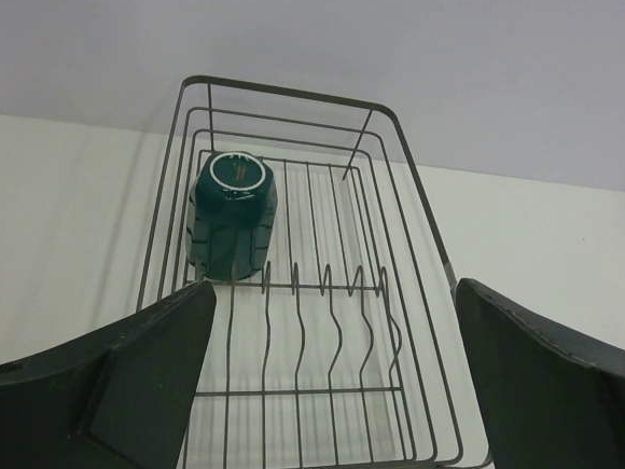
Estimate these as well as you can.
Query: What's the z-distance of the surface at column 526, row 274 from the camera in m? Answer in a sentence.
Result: The camera is 0.551 metres from the surface at column 526, row 274.
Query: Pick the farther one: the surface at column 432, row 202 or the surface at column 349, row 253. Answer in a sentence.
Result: The farther one is the surface at column 432, row 202.
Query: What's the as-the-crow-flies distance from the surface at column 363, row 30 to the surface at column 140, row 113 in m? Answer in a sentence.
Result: My estimate is 0.294 metres.
